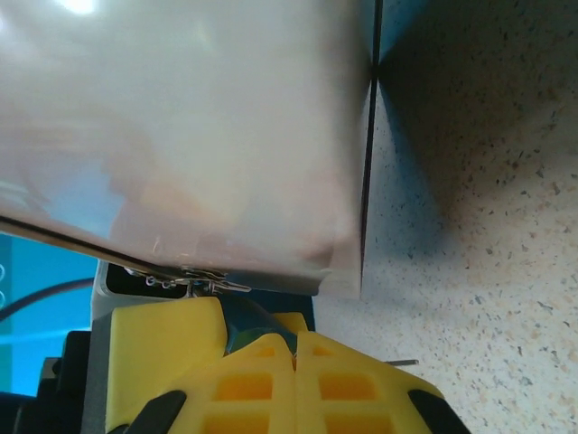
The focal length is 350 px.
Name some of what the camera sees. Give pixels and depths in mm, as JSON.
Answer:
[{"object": "table", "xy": [470, 226], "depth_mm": 170}, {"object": "padlock", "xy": [246, 317], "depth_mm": 101}]

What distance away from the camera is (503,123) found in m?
0.14

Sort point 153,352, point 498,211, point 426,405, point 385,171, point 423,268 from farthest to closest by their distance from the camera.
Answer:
point 385,171 → point 423,268 → point 498,211 → point 153,352 → point 426,405

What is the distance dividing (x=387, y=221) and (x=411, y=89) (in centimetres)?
9.9

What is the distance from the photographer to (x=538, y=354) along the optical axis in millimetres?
134

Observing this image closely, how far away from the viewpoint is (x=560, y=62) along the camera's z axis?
0.12 m

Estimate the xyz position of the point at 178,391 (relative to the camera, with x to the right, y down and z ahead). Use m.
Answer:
(-0.020, 0.031, 0.064)

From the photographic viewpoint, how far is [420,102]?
8.18 inches

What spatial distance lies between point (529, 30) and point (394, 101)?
0.391 feet

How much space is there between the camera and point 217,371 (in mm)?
71

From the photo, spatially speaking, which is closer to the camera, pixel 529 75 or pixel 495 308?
pixel 529 75

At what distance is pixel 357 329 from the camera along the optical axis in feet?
1.28

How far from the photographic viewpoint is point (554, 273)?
0.12 m

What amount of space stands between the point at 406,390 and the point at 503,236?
0.367 ft

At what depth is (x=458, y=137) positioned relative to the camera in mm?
173

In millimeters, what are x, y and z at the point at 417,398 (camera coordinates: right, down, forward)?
(22, 31, 60)

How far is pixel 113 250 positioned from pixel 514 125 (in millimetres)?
149

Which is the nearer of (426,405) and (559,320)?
(426,405)
